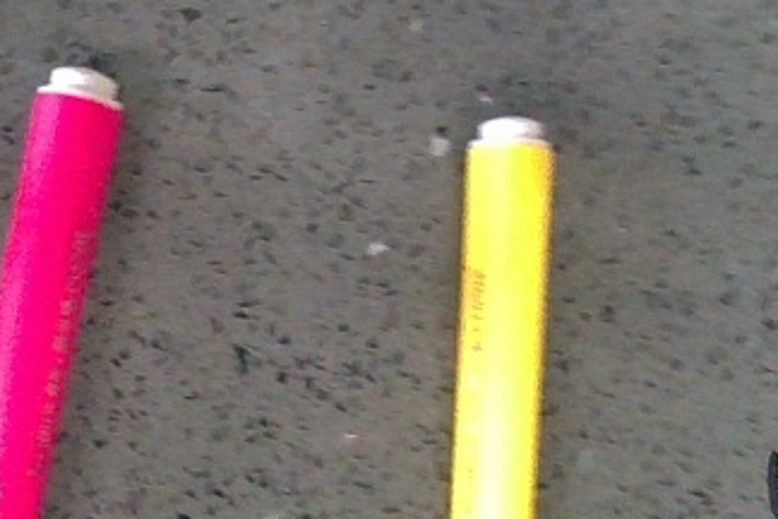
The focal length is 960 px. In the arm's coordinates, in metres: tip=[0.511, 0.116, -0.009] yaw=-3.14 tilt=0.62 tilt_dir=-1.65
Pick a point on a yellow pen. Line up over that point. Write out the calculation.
Yellow pen: pixel (495, 397)
Spot straight below the gripper: (303, 395)
Gap right in the image: about 0.035 m
Gap up in the image: about 0.000 m
Image right, in the arm's axes = (cos(yaw), sin(yaw)) = (cos(-3.14), sin(-3.14)) = (-1.000, -0.002)
Image up, in the arm's axes = (-sin(yaw), cos(yaw)) = (0.002, -1.000)
Move = gap right * image right + gap up * image up = 0.035 * (-1.000, -0.002) + 0.000 * (0.002, -1.000) = (-0.035, 0.000) m
Goal = tip + move = (0.511, 0.116) + (-0.035, 0.000) = (0.476, 0.116) m
Distance to move = sqrt((-0.035)^2 + 0.000^2) = 0.035 m
Already lined up (within 0.02 m)? 0.035 >= 0.02, so no
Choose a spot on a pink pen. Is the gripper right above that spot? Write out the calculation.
Pink pen: pixel (39, 347)
Spot straight below the gripper: (303, 395)
Gap right in the image: about -0.049 m
Gap up in the image: about 0.008 m
Image right, in the arm's axes = (cos(yaw), sin(yaw)) = (cos(-3.14), sin(-3.14)) = (-1.000, -0.002)
Image up, in the arm's axes = (-sin(yaw), cos(yaw)) = (0.002, -1.000)
Move = gap right * image right + gap up * image up = -0.049 * (-1.000, -0.002) + 0.008 * (0.002, -1.000) = (0.049, -0.008) m
Goal = tip + move = (0.511, 0.116) + (0.049, -0.008) = (0.560, 0.108) m
Distance to move = sqrt(0.049^2 + (-0.008)^2) = 0.050 m
Lined up (within 0.02 m)? 0.050 >= 0.02, so no
